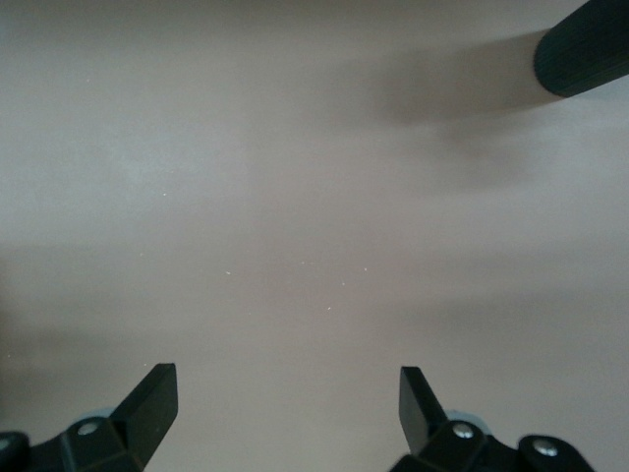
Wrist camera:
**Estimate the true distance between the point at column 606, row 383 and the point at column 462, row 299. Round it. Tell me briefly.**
~0.25 m

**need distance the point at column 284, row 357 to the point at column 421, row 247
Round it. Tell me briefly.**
The distance is about 0.26 m.

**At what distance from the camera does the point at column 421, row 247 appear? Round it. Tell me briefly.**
Somewhere near 0.54 m.

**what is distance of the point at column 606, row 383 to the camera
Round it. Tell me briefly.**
That's 0.56 m.

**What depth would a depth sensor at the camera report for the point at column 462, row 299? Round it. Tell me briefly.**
0.55 m, roughly.

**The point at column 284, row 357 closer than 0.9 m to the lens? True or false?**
true

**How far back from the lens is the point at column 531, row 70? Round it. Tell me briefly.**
Looks like 0.50 m.

